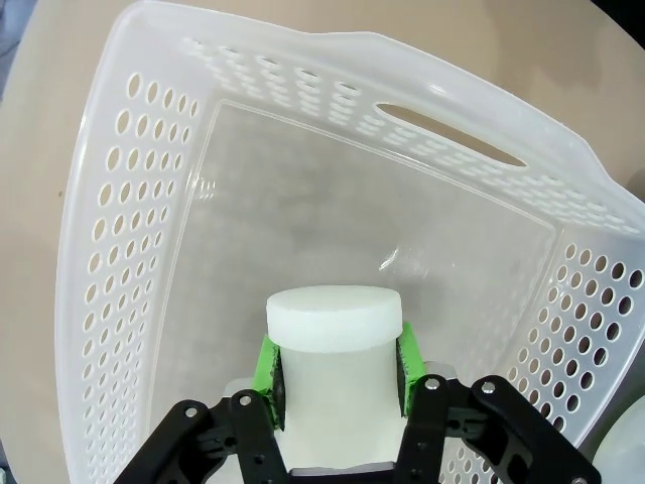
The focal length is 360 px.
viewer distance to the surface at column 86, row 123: 0.08 meters
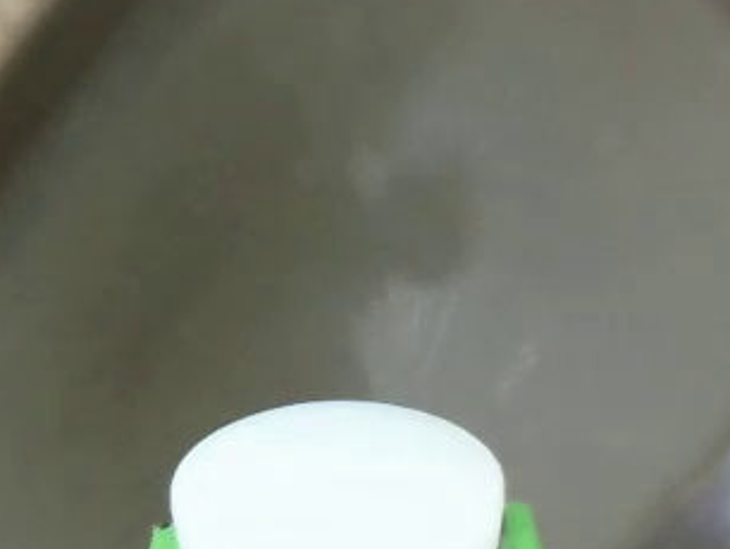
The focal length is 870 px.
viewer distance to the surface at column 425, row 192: 0.25 meters
